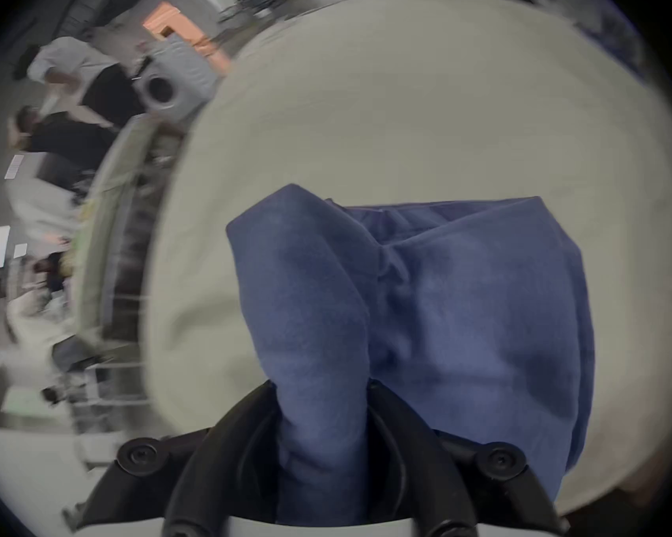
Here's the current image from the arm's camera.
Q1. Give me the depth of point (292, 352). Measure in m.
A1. 0.067

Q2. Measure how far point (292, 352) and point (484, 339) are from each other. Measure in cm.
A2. 9.8

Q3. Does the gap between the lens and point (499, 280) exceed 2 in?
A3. yes

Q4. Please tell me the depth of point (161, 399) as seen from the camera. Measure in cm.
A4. 23.1

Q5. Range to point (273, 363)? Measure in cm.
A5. 6.9

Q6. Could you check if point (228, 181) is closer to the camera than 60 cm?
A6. yes

